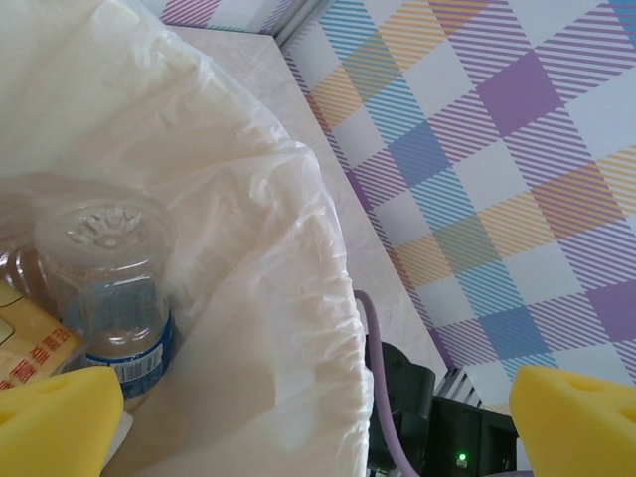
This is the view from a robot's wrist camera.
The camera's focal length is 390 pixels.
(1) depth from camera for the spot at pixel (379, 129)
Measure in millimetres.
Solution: Around 706mm
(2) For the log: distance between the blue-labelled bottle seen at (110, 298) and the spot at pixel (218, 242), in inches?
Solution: Around 2.4in
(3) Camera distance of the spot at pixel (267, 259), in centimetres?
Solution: Around 18.2cm
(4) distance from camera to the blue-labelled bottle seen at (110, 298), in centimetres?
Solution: Around 19.8cm
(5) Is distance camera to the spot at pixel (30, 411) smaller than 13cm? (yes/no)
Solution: Yes
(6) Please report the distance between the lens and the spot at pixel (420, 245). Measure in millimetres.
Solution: Around 726mm
